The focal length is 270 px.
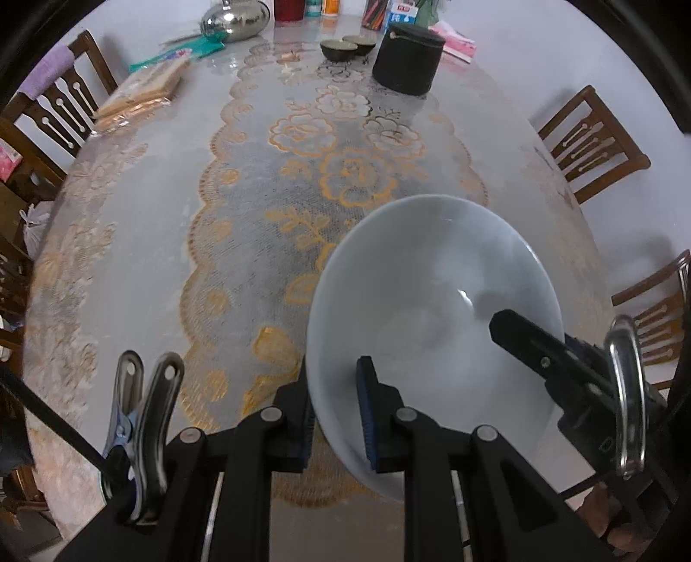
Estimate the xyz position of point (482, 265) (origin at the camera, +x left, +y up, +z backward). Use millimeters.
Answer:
(-78, 16, -124)

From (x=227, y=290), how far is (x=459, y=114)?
395mm

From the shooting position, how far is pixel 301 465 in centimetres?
6.4

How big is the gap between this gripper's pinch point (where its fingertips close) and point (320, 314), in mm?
49

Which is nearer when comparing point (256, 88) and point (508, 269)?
point (508, 269)

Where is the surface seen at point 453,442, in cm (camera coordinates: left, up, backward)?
(-3.5, -4.4, -6.4)

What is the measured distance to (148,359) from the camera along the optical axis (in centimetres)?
16.1

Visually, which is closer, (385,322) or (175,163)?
(385,322)

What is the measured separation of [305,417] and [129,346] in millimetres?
176

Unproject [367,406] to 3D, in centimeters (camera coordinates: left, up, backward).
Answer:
(-1.1, -3.7, -8.2)

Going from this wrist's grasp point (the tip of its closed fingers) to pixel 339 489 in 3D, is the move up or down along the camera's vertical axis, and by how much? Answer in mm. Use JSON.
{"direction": "down", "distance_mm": 103}

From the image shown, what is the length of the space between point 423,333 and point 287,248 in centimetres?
11.8

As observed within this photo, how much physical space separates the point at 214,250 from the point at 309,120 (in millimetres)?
182

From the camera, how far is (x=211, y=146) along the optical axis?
0.224 meters

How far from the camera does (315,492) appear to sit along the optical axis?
5.89 inches

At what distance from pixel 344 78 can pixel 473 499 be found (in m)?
0.446

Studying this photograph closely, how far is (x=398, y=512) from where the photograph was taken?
14.9 centimetres

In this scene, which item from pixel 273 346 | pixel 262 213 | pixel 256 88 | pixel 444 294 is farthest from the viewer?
pixel 256 88

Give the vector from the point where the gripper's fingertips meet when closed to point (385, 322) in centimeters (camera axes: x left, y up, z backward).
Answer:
(-2.7, 2.1, -0.7)

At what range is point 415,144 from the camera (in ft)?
0.839

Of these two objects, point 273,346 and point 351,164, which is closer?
point 273,346

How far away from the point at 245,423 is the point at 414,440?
0.050 meters

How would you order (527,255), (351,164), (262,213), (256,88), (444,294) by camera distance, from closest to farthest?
1. (527,255)
2. (444,294)
3. (262,213)
4. (351,164)
5. (256,88)

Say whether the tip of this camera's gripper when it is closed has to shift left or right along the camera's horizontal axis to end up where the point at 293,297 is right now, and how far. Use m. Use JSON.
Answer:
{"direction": "left", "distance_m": 0.029}

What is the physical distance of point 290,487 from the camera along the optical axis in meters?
0.149

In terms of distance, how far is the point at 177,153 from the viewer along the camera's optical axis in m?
0.219

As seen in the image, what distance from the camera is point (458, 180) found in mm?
247
